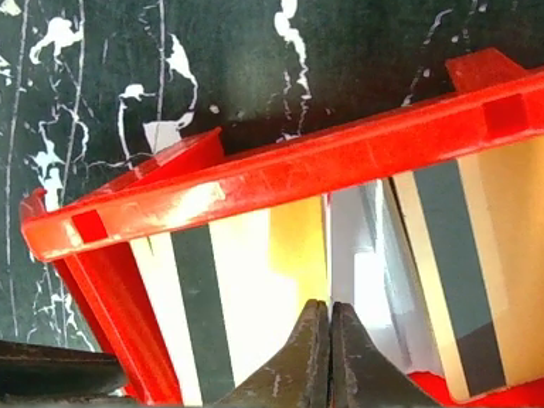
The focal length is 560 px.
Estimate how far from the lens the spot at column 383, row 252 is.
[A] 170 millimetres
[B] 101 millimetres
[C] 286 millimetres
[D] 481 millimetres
A
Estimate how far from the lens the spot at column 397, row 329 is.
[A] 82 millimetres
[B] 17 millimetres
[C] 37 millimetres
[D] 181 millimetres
D
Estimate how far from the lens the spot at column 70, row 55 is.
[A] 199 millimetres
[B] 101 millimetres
A
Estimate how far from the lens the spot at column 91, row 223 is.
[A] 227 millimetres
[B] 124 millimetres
B
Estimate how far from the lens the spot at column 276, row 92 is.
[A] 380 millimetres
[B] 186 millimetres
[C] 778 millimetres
B
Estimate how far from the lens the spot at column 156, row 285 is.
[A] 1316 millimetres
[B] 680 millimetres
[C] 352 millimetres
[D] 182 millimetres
D
